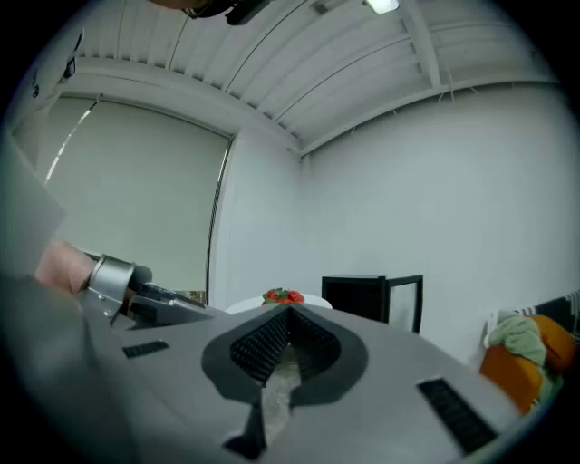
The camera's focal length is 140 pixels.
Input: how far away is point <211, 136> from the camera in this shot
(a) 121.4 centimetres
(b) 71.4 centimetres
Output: a
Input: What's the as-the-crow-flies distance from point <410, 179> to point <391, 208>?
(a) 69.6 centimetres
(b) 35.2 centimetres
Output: b
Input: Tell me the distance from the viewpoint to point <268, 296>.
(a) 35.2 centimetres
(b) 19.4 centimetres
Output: b
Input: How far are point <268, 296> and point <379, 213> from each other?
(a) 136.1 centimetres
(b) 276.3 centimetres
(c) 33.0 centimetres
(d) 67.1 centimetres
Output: a
